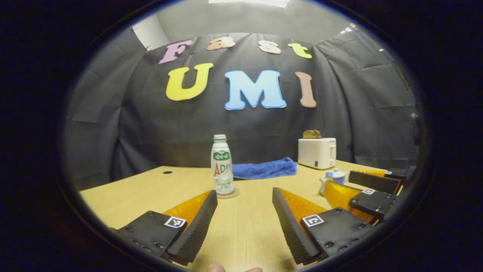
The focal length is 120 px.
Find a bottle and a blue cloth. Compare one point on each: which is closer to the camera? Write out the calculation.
Bottle: at (222, 172), depth ≈ 32.8 cm
Blue cloth: at (282, 167), depth ≈ 52.3 cm
Comparison: 32.8 < 52.3
Closer: bottle
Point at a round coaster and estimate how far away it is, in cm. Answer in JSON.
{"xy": [235, 193], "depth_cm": 34.3}
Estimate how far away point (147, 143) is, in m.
0.630
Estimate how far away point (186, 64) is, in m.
0.649
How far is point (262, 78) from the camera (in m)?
0.669
